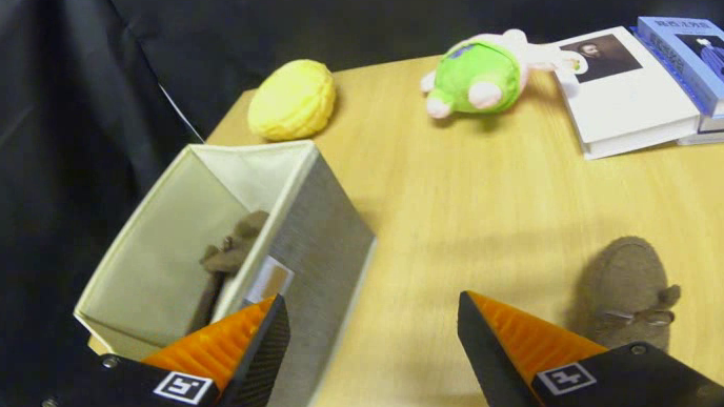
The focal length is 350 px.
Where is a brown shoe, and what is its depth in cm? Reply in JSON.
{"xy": [228, 260], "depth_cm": 36.2}
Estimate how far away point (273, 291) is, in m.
0.204
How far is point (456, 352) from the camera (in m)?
0.254
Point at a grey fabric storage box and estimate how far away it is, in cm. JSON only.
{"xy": [318, 228], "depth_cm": 26.2}
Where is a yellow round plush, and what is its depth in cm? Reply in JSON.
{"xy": [292, 100], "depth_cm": 52.7}
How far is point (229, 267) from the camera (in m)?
0.360
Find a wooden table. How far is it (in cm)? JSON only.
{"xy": [486, 207], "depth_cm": 36.5}
